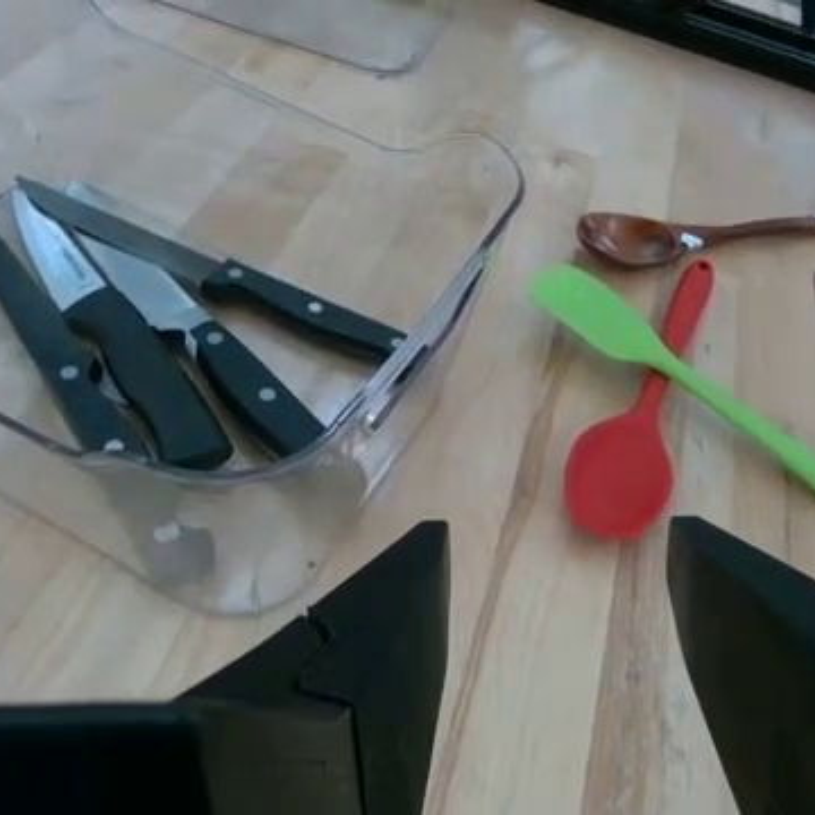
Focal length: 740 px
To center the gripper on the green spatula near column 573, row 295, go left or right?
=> right
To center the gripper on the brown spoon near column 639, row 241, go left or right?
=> right
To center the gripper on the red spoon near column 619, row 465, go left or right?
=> right
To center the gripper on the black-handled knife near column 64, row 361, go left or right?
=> left
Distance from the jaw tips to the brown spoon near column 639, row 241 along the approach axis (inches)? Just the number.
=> 11.7
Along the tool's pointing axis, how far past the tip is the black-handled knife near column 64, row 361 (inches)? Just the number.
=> 6.3
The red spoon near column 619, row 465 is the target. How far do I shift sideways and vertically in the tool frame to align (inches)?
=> right by 1.6 / down by 2.4
